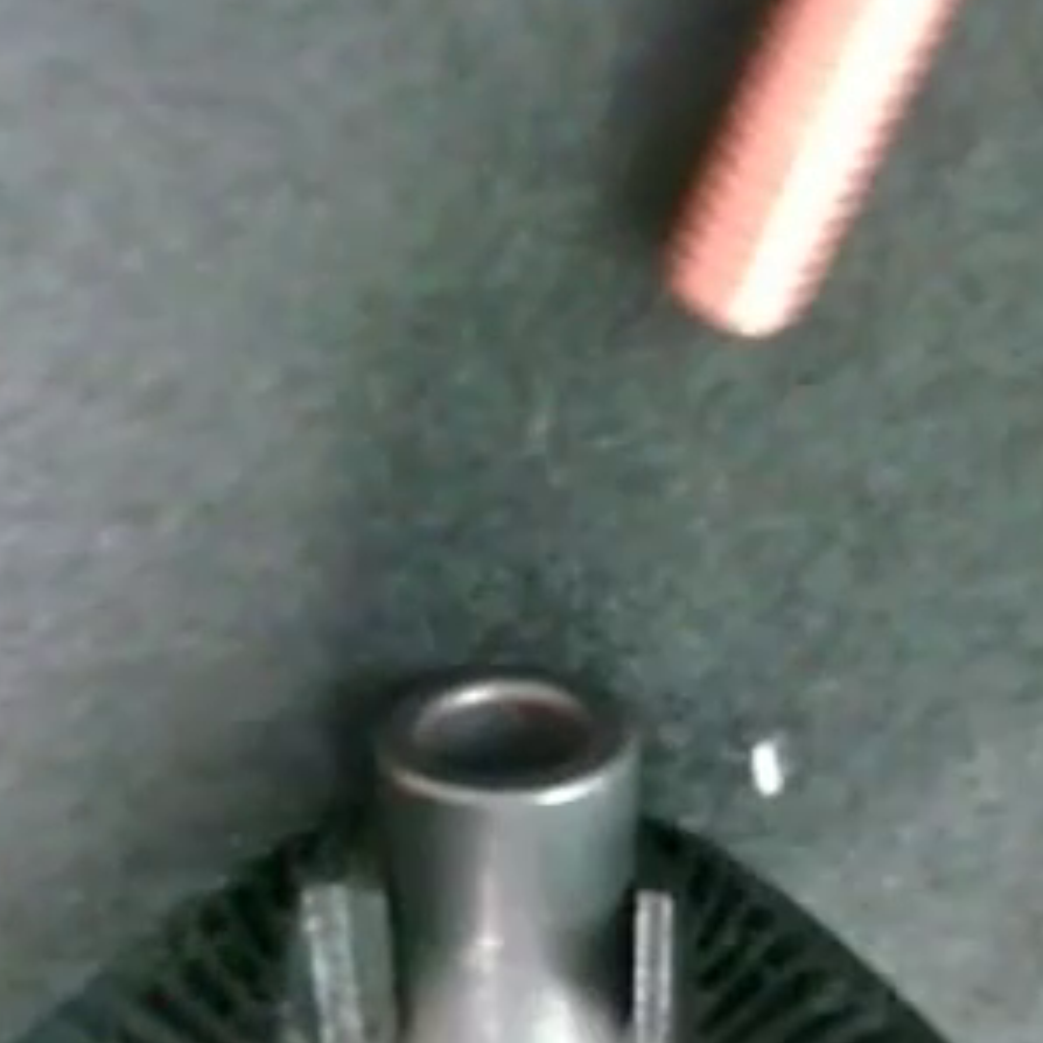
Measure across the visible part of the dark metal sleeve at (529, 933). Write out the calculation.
Real size ≈ 1.7 cm
Edges: (392, 927), (629, 938)
Size in pixels = sqrt((629 - 392)^2 + (938 - 927)^2) = 237 px
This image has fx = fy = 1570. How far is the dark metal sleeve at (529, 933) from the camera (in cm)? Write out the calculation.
Distance = focal length * real size / size in pixels = 1570 * 1.7 / 237 = 11.3 cm
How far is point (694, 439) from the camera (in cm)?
10.7
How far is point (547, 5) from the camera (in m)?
0.094
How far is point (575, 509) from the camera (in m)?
0.110
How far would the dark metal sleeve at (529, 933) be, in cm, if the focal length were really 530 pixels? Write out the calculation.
Distance = focal length * real size / size in pixels = 530 * 1.7 / 237 = 3.8 cm
